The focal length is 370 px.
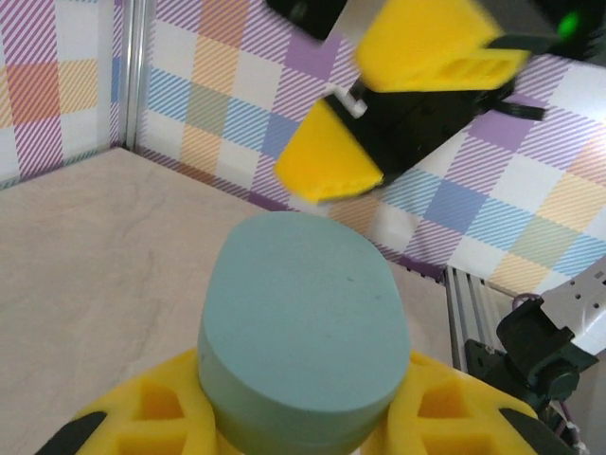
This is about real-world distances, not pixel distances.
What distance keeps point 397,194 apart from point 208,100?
1.391 feet

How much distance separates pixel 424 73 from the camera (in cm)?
11.6

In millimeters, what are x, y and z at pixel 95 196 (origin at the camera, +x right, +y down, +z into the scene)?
(-331, -52, 603)

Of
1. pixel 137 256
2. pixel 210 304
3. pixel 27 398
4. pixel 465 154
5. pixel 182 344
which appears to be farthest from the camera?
pixel 465 154

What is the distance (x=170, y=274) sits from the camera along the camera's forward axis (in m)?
0.508

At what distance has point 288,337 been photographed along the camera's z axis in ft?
0.205

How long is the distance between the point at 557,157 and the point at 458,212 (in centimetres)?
18.2

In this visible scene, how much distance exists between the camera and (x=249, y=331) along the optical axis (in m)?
0.062

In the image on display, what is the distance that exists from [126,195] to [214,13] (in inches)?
14.52

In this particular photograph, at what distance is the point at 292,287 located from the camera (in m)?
0.072

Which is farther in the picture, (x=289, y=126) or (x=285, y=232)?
(x=289, y=126)

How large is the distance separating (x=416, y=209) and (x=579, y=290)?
36.2 centimetres

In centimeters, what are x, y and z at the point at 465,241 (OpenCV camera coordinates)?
(33.2, 2.5, 73.4)

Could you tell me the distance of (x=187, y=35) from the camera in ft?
2.319

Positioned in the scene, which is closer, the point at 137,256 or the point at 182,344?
the point at 182,344

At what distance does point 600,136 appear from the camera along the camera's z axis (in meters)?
0.598

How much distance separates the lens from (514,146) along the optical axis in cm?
63.8

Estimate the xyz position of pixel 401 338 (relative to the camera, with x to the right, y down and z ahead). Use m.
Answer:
(0.019, 0.020, 0.068)

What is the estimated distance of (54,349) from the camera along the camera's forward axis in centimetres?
37.2

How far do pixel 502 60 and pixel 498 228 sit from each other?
26.00 inches

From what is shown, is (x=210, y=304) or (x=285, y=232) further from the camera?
(x=285, y=232)

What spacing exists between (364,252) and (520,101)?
0.664 m

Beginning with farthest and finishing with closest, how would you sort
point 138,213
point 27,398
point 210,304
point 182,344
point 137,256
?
point 138,213 > point 137,256 > point 182,344 > point 27,398 > point 210,304
